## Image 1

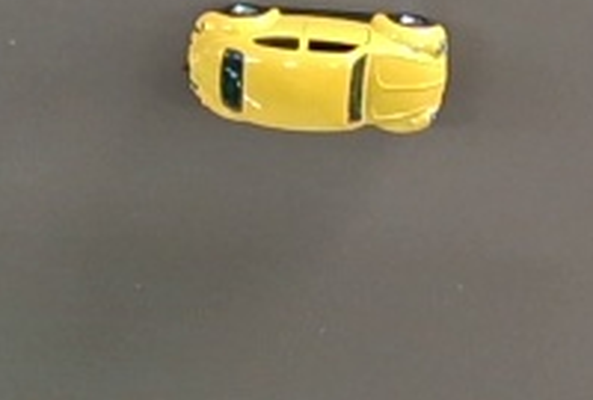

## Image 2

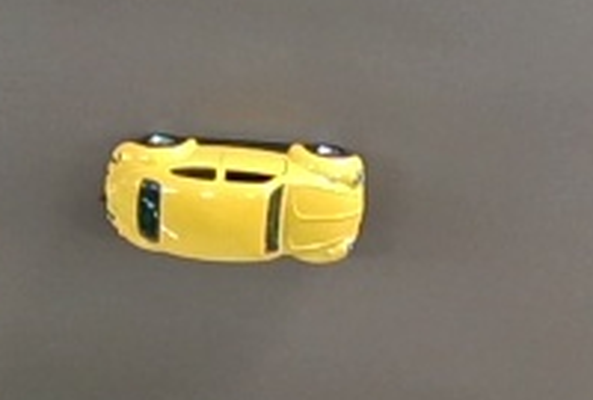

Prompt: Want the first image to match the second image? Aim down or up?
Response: Up

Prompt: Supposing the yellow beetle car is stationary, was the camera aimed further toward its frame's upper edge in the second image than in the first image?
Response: Yes

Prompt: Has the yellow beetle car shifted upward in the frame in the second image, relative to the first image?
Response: No

